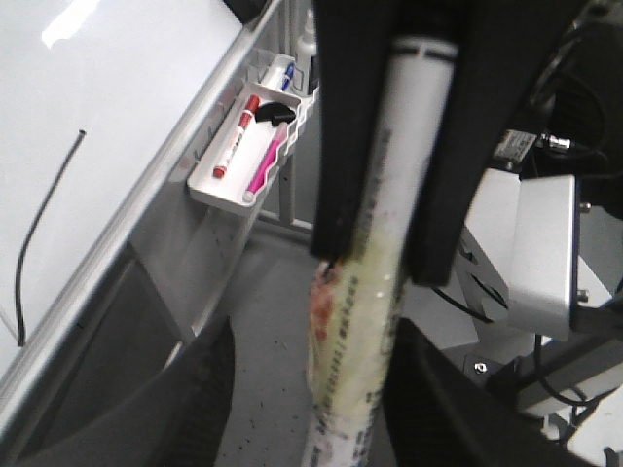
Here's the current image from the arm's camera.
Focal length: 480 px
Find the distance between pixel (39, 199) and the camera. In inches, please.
Its depth is about 13 inches.
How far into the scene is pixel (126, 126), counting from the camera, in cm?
Depth: 39 centimetres.
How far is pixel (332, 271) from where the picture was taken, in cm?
Somewhere near 10 centimetres.
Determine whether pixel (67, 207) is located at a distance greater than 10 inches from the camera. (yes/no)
yes
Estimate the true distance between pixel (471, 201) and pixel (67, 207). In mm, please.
I get 319 millimetres.
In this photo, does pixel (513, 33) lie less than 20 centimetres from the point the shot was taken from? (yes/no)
yes
